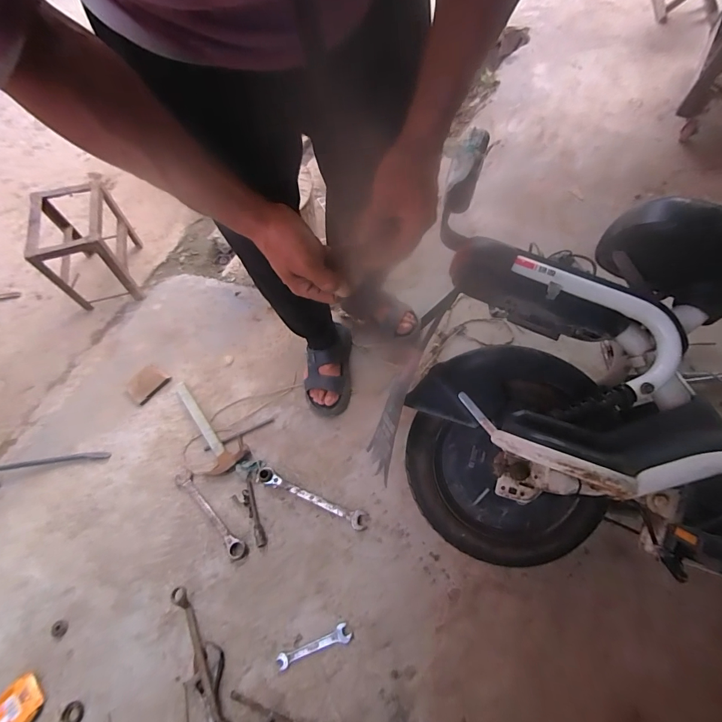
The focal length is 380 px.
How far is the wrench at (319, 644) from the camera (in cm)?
74.7
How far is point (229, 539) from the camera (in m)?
0.899
